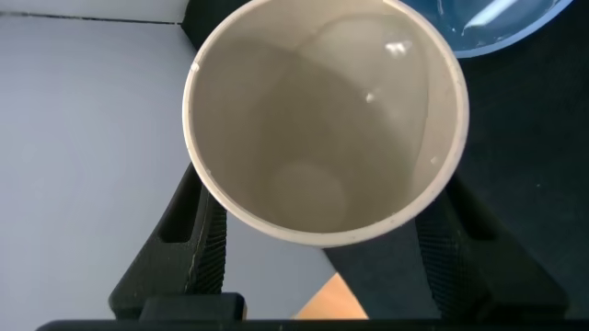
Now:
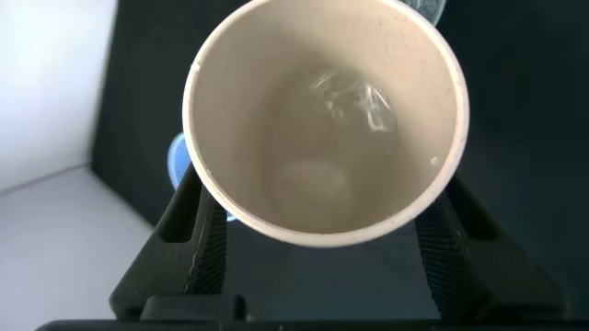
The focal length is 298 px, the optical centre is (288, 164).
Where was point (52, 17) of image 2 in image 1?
out of view
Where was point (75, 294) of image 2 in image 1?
[143, 160]
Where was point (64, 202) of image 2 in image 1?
[151, 56]
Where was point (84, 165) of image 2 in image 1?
[179, 25]
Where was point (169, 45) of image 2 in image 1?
out of view
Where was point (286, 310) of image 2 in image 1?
[396, 266]
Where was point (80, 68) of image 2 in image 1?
out of view
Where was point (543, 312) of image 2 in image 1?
on the gripper
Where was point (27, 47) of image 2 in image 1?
out of view
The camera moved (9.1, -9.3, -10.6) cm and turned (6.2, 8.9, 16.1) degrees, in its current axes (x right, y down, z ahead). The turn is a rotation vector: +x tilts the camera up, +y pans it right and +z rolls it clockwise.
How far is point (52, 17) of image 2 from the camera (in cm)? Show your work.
Same point in image 1: out of view, so can't triangulate
Depth by eye: about 31.5 cm
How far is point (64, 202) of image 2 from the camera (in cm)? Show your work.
Same point in image 1: (151, 56)
Lens distortion: small
Corrected for the turn = (151, 56) rotated by (-6.2, -8.9, -16.1) degrees = (73, 134)
Shift in y = 134 - 202 = -68 px
Pixels from centre = 134 - 164 = -30 px
Depth = (focal length * move down - pixels from centre * move ahead) / shift = (298 * (-9.3) - (-30) * (-10.6)) / (-68) = (-2771.4 - 318) / (-68) = -3089.4 / (-68) = 45.4 cm
